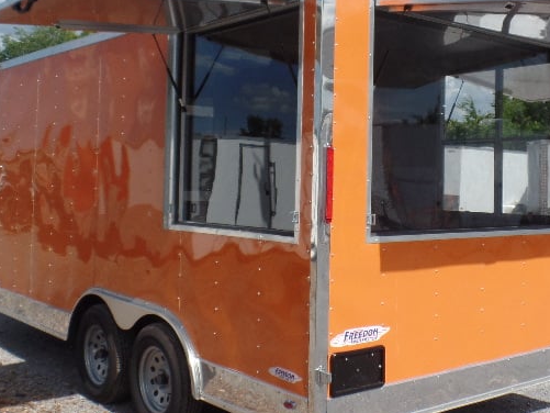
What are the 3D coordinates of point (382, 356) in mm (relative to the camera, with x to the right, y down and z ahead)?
(563, 777, 4314)

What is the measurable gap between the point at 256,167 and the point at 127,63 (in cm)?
155

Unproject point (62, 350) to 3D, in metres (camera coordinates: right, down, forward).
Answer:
(-1.91, 1.29, 7.67)

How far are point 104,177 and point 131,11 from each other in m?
1.67

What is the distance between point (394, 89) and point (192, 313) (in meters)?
1.75

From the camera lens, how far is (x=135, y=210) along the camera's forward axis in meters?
5.48

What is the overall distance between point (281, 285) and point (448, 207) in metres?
1.41

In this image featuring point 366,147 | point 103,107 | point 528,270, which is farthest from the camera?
point 103,107

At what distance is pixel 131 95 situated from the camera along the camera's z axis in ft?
18.3

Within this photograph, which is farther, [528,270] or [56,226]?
[56,226]

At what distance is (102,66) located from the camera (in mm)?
5947

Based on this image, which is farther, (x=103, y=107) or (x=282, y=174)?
(x=103, y=107)

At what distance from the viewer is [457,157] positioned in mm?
5239

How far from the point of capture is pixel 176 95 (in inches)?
199

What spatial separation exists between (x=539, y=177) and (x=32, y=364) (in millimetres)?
4504

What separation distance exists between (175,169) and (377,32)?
155 cm

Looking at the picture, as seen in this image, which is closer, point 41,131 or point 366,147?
point 366,147

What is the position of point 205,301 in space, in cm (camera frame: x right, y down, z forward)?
(-39, 54, 479)

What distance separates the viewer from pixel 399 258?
172 inches

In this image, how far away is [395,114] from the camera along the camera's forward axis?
15.7 feet

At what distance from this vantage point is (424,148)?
5.02 meters

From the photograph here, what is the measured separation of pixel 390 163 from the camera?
183 inches

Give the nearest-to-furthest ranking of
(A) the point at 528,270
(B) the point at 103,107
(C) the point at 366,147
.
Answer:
(C) the point at 366,147 → (A) the point at 528,270 → (B) the point at 103,107
